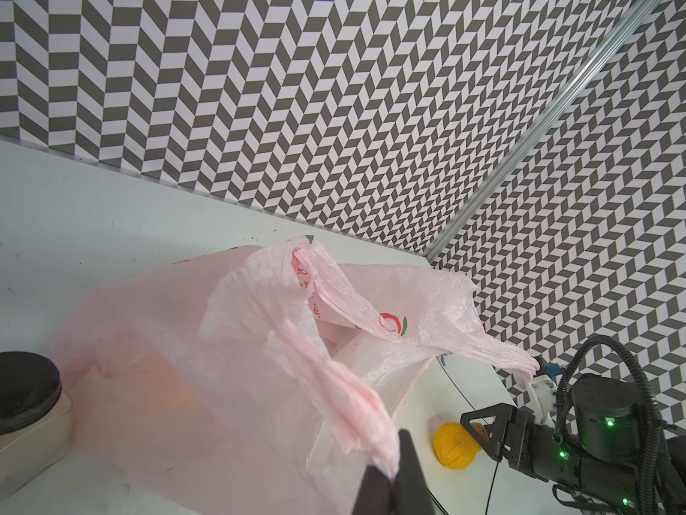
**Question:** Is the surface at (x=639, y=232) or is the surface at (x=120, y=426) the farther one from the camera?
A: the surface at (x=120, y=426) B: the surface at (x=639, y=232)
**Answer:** B: the surface at (x=639, y=232)

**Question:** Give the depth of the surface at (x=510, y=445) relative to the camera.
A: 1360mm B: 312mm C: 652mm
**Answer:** B: 312mm

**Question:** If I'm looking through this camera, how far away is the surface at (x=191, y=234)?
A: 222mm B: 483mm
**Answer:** B: 483mm

